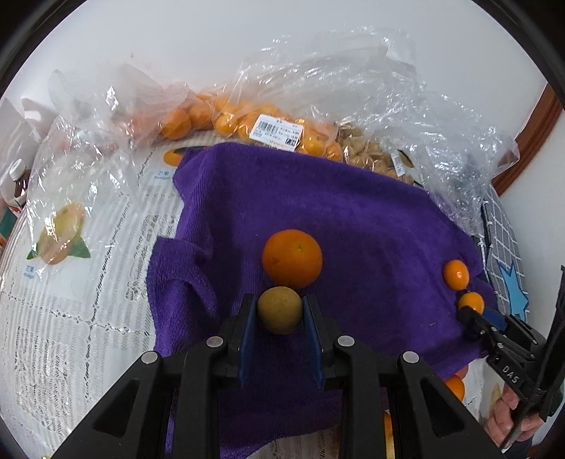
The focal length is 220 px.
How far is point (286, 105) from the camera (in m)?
0.237
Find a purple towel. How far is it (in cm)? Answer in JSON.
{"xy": [387, 243], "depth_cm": 20.3}
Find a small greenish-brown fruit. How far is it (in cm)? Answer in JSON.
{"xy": [279, 306], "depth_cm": 11.2}
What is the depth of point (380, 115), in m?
0.243
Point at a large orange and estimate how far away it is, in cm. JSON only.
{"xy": [291, 258], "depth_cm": 13.1}
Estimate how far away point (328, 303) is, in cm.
15.1
